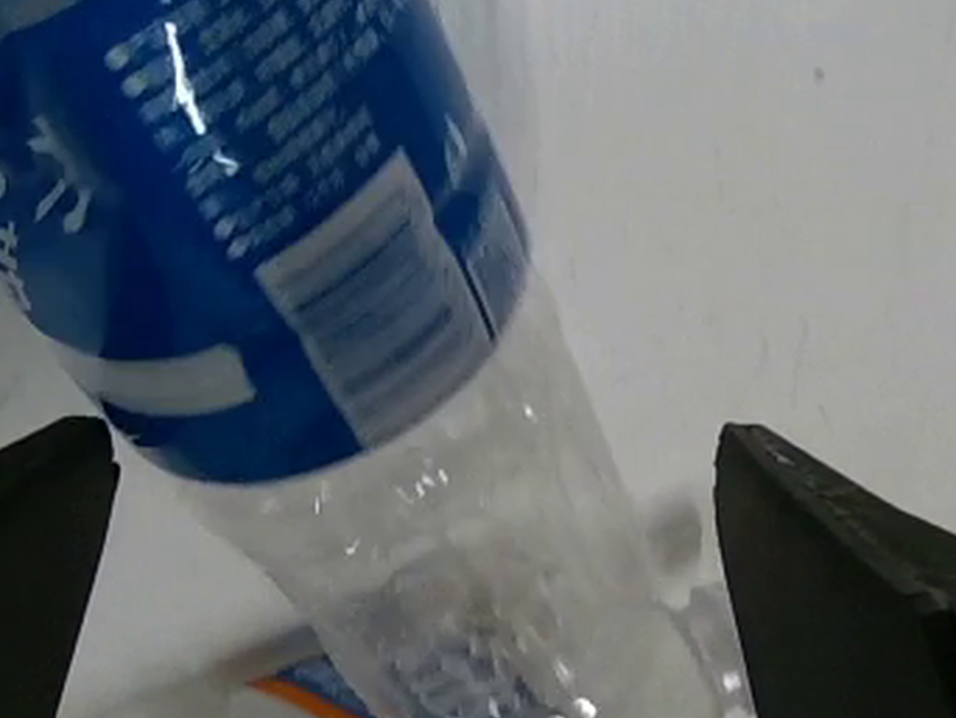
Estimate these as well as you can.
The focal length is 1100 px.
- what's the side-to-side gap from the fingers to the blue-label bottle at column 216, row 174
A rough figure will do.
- Left: 2cm.
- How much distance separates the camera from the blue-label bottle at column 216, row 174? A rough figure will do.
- 11cm.
